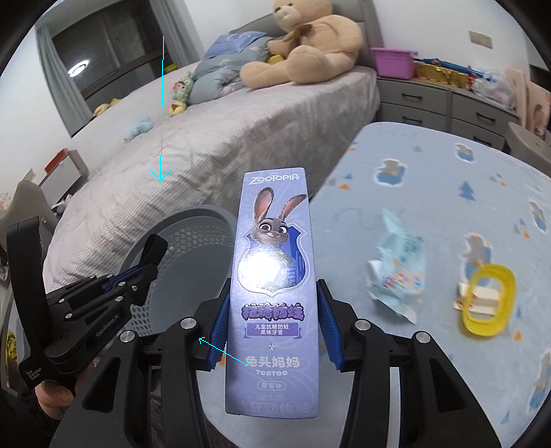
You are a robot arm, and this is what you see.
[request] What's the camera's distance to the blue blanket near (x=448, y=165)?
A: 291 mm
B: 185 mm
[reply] A
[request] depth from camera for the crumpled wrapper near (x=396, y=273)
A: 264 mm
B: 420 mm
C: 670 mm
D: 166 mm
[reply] D
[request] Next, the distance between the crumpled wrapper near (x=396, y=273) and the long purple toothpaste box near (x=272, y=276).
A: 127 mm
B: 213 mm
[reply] A
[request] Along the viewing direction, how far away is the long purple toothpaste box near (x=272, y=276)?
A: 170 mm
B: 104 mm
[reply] B
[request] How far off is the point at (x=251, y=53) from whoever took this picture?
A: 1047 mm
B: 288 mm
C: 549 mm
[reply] A
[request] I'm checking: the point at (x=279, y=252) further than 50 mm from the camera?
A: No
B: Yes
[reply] B
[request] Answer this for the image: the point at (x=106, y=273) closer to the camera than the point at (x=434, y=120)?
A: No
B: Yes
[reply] B
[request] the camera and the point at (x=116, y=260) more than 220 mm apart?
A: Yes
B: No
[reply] A
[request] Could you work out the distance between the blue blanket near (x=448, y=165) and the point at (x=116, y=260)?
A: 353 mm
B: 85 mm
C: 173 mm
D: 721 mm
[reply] D
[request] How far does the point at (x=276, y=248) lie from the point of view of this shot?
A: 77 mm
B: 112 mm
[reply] B
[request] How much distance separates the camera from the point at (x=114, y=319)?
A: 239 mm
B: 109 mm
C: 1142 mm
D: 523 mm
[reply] B
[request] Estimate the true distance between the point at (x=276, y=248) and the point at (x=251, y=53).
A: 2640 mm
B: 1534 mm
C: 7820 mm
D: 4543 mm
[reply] B
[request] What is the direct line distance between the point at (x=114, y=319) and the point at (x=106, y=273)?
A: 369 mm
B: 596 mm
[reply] A
